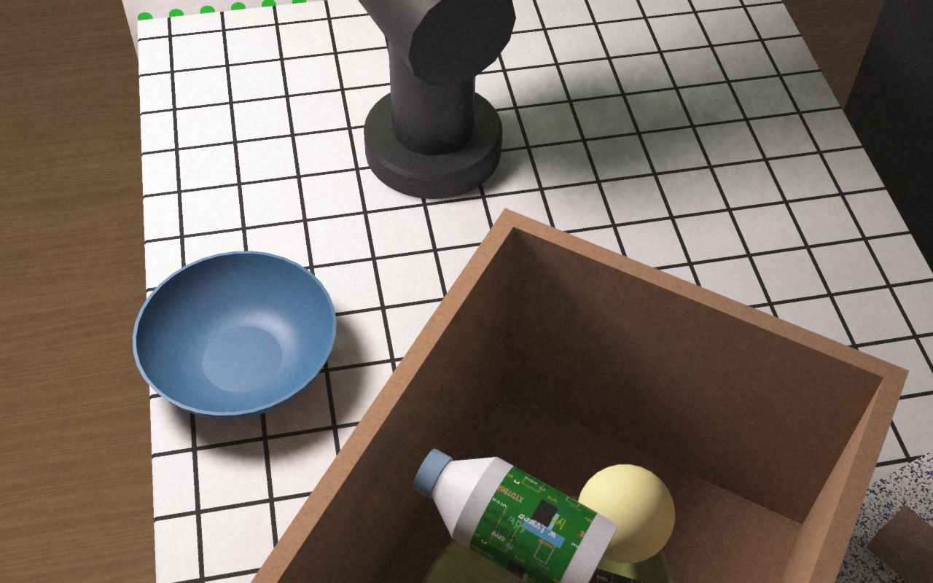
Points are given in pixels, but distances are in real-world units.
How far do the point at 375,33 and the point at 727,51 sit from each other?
1.291ft

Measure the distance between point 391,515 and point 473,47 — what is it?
1.389 ft

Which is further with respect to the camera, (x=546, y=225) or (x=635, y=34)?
(x=635, y=34)

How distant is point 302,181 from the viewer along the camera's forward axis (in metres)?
1.164

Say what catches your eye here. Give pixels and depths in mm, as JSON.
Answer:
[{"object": "bottle", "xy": [515, 519], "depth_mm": 715}, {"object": "bowl", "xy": [235, 334], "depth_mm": 1045}]

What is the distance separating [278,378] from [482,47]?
0.344 m

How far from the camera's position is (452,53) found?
1.018 metres

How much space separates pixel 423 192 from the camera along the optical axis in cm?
114.2

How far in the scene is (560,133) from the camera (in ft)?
3.976

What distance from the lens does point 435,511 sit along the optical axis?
94.1 centimetres

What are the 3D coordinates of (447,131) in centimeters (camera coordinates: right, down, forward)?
(-1.8, -15.4, 111.9)

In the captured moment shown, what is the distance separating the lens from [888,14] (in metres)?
1.528

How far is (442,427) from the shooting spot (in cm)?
88.0

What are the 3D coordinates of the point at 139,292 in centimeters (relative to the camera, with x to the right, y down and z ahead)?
(-60.4, 0.2, 214.6)

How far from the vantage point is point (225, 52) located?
1.279m

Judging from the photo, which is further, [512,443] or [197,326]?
[197,326]

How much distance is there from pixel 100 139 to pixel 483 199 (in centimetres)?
146.3

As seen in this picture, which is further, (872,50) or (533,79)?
(872,50)
